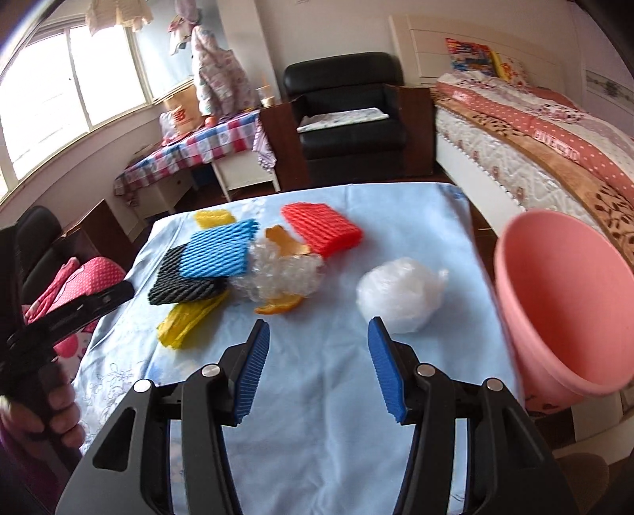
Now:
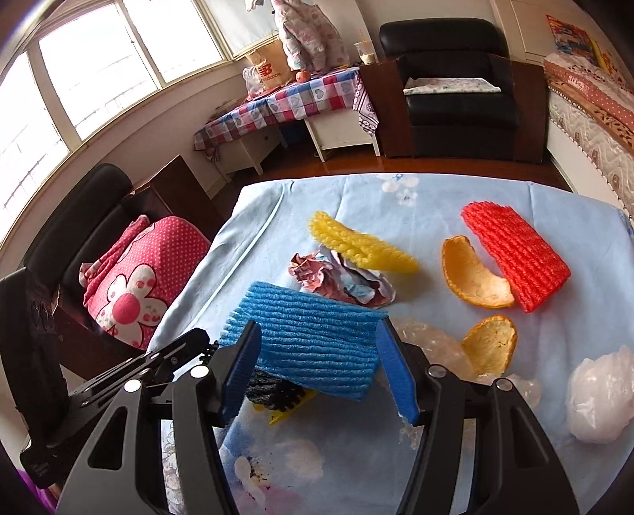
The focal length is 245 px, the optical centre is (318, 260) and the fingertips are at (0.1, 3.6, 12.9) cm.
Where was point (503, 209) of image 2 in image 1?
[313, 205]
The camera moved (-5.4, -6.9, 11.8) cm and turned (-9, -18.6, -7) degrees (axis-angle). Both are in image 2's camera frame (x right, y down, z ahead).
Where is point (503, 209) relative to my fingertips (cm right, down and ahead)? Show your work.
In image 1: (313, 205)
Lens distortion: too large to triangulate
Depth by eye: about 15.7 cm
Right of the camera: about 15.4 cm
Down from the camera: about -4.3 cm
Offset = (right, down, depth) - fingertips = (15.4, -4.3, 15.7) - (0.1, 3.6, 12.9) = (15.3, -7.9, 2.8) cm
Between the fingers? no
